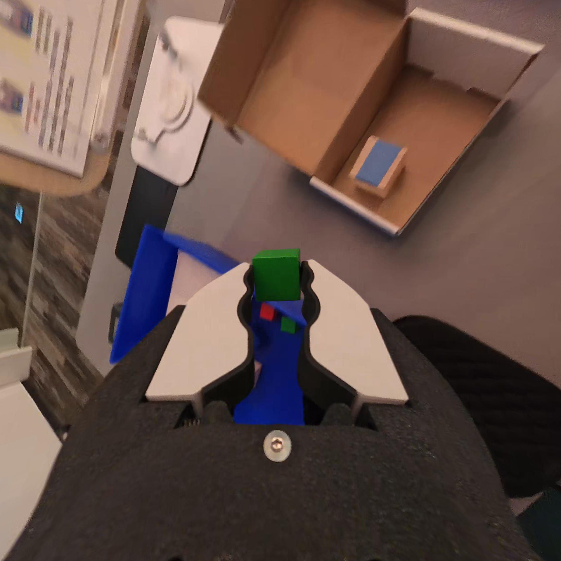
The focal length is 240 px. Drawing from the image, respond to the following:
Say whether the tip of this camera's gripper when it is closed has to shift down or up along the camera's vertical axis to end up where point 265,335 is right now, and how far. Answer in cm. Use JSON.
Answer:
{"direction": "down", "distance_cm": 8.9}

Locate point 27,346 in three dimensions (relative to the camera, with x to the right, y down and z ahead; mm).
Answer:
(-2688, 702, 2496)

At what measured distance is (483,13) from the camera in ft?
0.723

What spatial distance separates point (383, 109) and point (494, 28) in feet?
0.343

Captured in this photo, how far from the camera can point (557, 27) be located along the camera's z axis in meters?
0.201

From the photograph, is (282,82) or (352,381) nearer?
(352,381)

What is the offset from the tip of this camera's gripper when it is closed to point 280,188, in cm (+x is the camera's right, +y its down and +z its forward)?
(0.2, -11.7, 17.6)

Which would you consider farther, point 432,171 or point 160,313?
point 160,313

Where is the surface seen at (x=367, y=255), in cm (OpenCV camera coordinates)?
(10.3, -2.9, 28.0)

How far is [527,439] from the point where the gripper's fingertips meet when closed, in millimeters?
282

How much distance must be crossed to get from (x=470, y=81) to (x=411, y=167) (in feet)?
0.265

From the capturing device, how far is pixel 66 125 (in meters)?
0.241

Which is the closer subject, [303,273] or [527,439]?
[303,273]

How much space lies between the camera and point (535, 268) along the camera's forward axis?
0.218m

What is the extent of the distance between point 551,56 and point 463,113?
2.69 inches

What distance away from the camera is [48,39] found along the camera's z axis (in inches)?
8.32

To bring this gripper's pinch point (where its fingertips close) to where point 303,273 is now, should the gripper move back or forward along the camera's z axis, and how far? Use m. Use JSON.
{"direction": "back", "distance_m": 0.021}

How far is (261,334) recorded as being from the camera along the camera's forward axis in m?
0.347

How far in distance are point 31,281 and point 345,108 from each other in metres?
3.275

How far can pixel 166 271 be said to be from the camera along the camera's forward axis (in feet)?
1.139

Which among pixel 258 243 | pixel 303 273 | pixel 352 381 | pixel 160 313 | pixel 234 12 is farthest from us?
pixel 160 313

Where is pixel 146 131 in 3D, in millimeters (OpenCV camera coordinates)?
(-227, -251, 397)

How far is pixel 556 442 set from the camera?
20.6 cm

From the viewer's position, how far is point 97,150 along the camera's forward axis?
263 mm

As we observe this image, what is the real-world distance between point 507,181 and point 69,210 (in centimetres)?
258.8

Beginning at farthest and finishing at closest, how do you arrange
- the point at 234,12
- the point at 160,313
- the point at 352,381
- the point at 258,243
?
1. the point at 160,313
2. the point at 258,243
3. the point at 234,12
4. the point at 352,381

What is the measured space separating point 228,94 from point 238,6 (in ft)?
0.194
